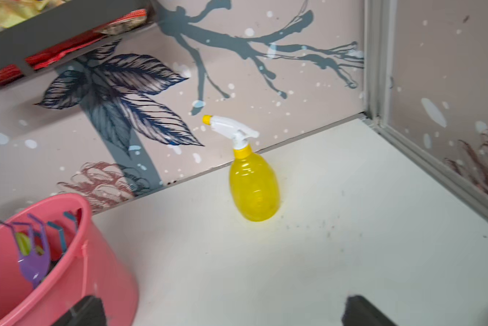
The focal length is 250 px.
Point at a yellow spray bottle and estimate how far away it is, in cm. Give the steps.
Position in the image: (253, 179)
Edge pixels: (227, 117), (266, 219)
Span in the image = √((266 − 227)² + (219 − 117)²) = 109 px
Physical span ≈ 18.6 cm
Distance = focal length × physical span ÷ span in the image = 250 × 18.6 ÷ 109 = 42.7 cm
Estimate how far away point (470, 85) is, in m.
0.382
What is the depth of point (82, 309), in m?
0.084
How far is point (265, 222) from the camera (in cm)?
45.4
